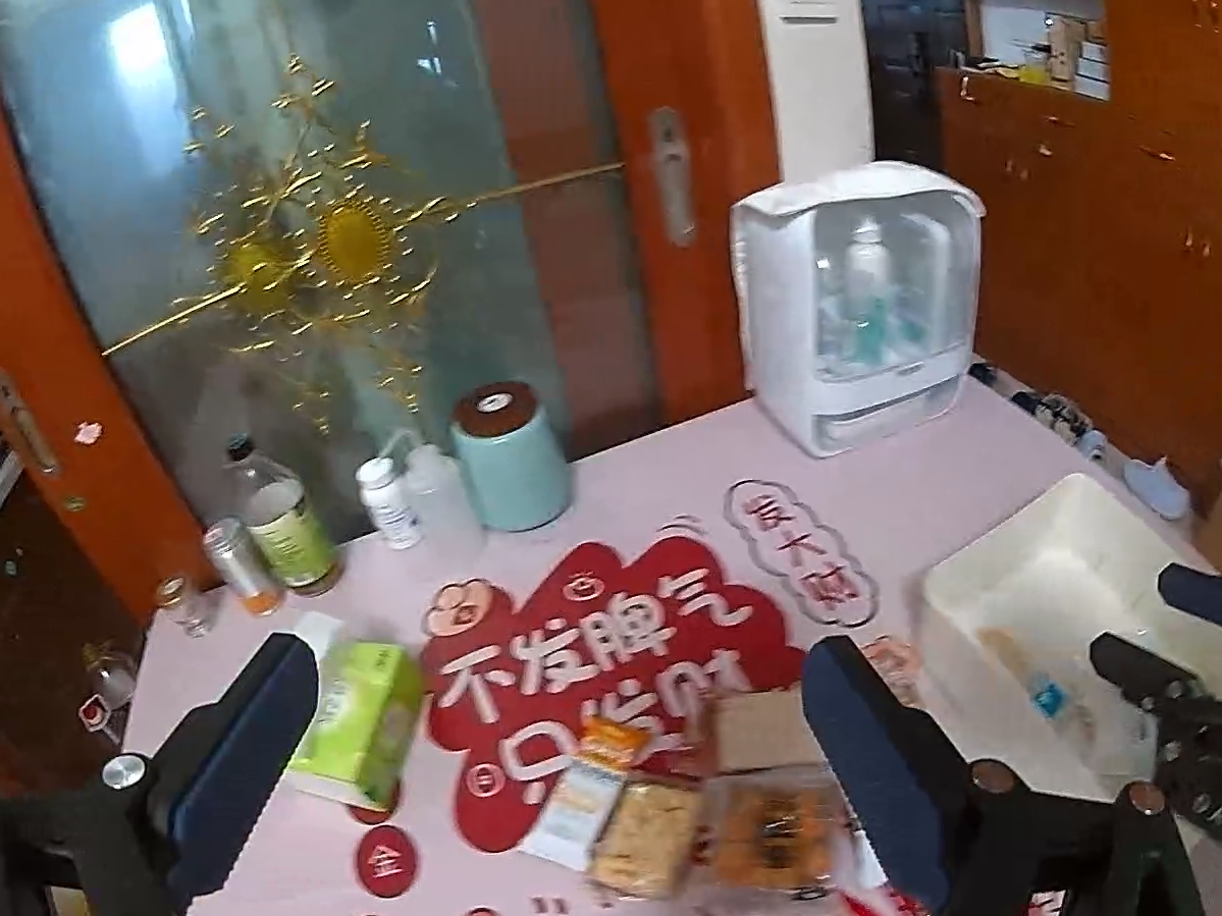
Starting your eye at the teal canister in the image and moving it to the cookie pack at (771, 828), does your gaze move right or left? right
If I'm facing the camera, should I look to my left or right of the green tissue pack at (358, 728) to find the cookie pack at (771, 828)? left
Working right-to-left across the frame, which of the orange packet at (613, 743) and the green tissue pack at (358, 728) gets handled last, the orange packet at (613, 743) or the green tissue pack at (358, 728)? the green tissue pack
To drag the white bin at (1025, 534) toward the middle of the image, which side of it do you hold, left or right? left
